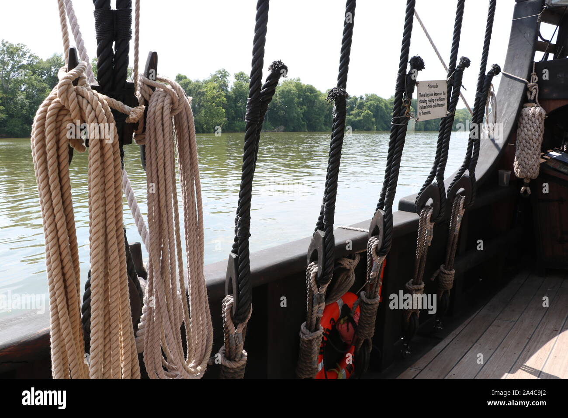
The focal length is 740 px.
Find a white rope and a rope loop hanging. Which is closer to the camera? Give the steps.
White rope: pixel (529, 135), depth ≈ 344.9 cm
Rope loop hanging: pixel (102, 234), depth ≈ 167.9 cm
Compare the depths: 167.9 < 344.9
Closer to the camera: rope loop hanging
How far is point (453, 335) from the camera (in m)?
2.983
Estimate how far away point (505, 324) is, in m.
3.090
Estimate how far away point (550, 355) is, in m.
2.795
